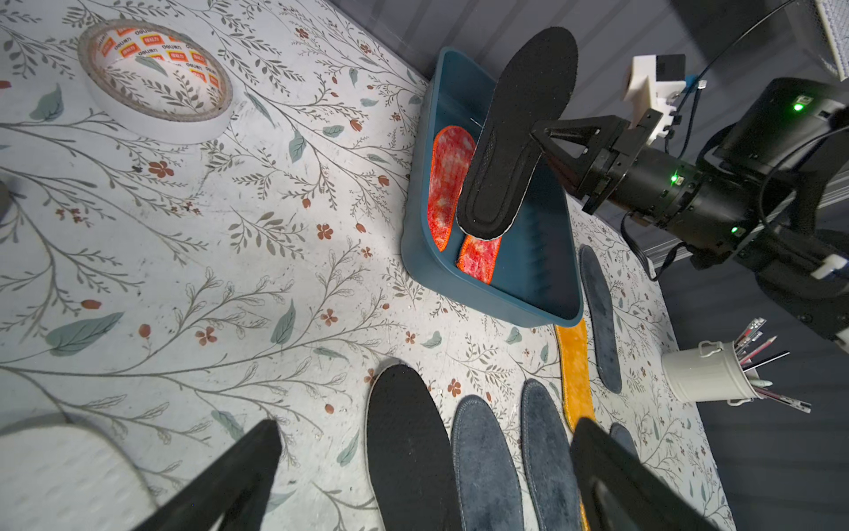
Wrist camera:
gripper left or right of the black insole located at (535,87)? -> left
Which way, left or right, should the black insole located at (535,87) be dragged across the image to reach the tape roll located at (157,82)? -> left
